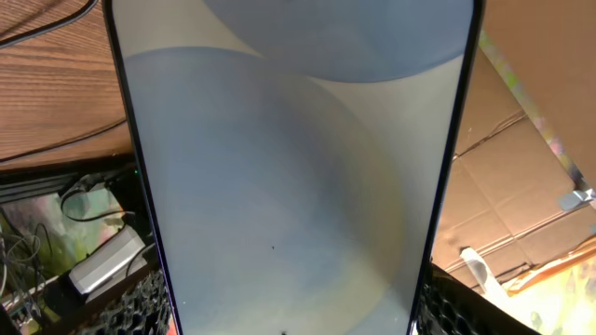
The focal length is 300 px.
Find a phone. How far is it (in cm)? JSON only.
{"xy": [294, 96], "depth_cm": 6.5}
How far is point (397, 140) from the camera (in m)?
0.07
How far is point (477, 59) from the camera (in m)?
0.85
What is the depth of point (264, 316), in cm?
8.9
